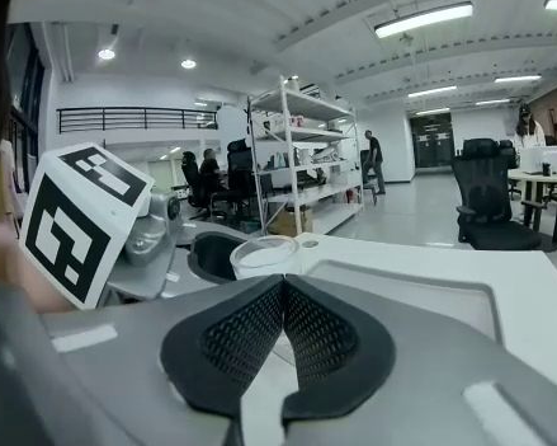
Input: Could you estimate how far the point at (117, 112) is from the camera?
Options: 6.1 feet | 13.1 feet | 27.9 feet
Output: 13.1 feet
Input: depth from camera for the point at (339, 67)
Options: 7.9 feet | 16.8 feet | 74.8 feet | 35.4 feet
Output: 7.9 feet
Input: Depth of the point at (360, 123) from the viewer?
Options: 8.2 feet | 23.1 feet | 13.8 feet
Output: 13.8 feet
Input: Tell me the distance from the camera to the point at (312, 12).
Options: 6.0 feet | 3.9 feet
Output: 3.9 feet
